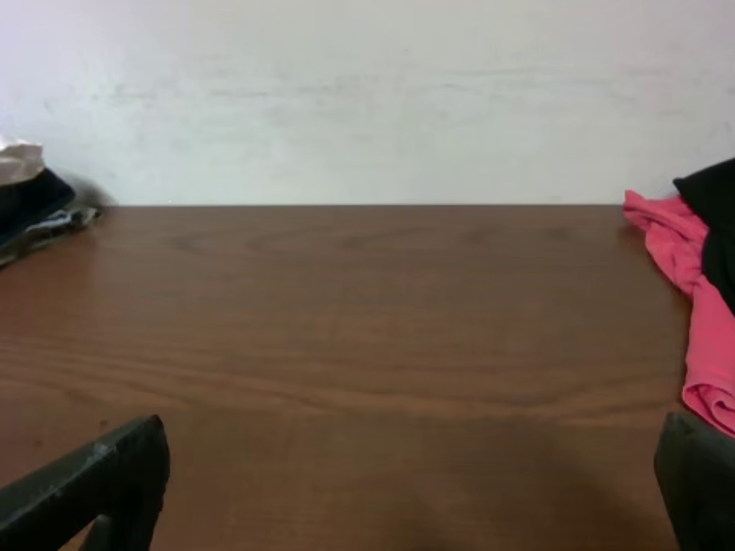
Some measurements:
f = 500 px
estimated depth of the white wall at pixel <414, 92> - 21.8 inches
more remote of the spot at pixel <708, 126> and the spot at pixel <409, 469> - the spot at pixel <708, 126>
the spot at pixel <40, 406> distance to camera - 14.3 inches
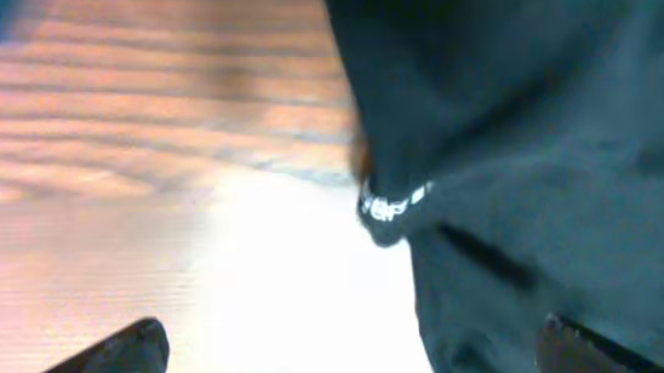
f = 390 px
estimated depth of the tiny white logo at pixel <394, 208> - 7.5 inches
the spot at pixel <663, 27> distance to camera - 6.9 inches
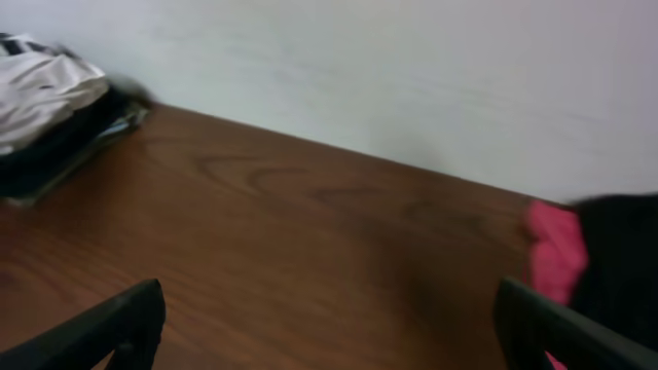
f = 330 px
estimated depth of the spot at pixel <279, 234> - 18.1 inches
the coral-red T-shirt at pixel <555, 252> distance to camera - 17.5 inches
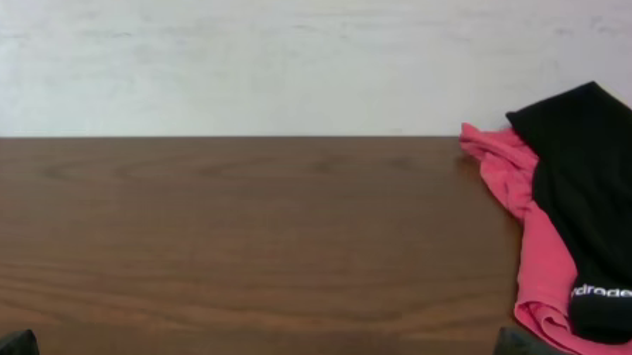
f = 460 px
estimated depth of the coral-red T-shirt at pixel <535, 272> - 14.2 inches
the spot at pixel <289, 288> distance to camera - 14.0 inches
